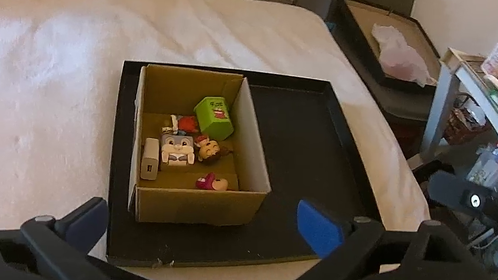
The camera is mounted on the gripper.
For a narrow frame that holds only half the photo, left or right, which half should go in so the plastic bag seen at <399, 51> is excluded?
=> left
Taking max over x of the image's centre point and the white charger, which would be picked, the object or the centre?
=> the centre
